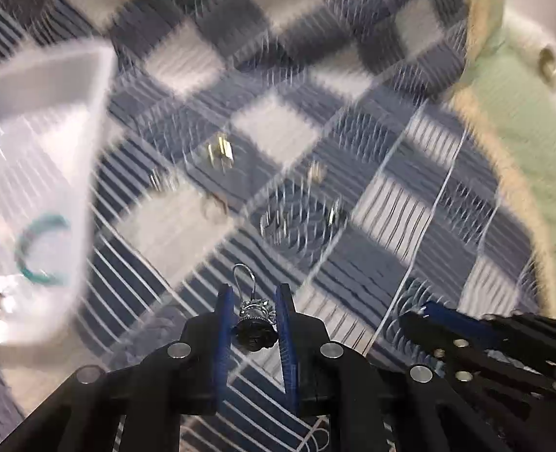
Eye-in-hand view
Q1. If I'm looking through this camera, how far away is the spot at column 240, row 220 (inches)?
A1. Along the camera's viewing axis, the spot at column 240, row 220 is 9.3 in out.

Q2. Could you estimate how far the spot at column 437, row 45 is from the camera (inches)?
A2. The z-distance from the camera to the spot at column 437, row 45 is 13.2 in.

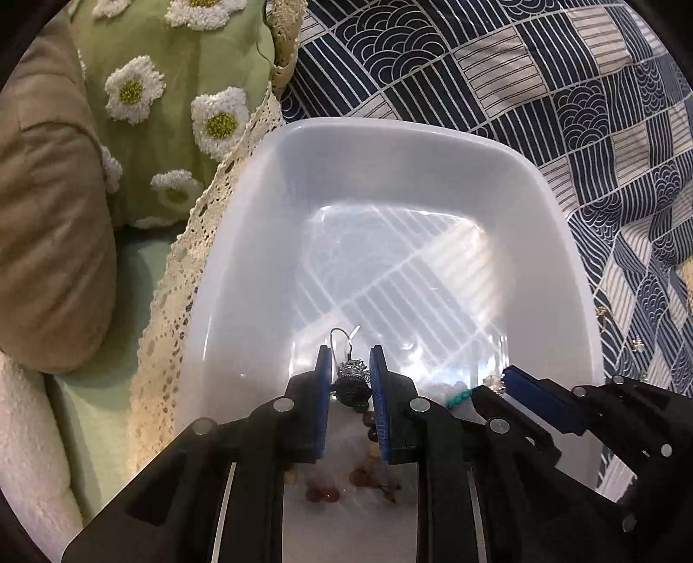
Q3. If I'm looking through this camera, how far away is the spot at column 474, row 180 (inches)?
A3. Along the camera's viewing axis, the spot at column 474, row 180 is 7.3 in out.

Q4. Could you estimate how far the spot at column 513, row 388 is from the camera (inches)?
A4. The z-distance from the camera to the spot at column 513, row 388 is 4.7 in.

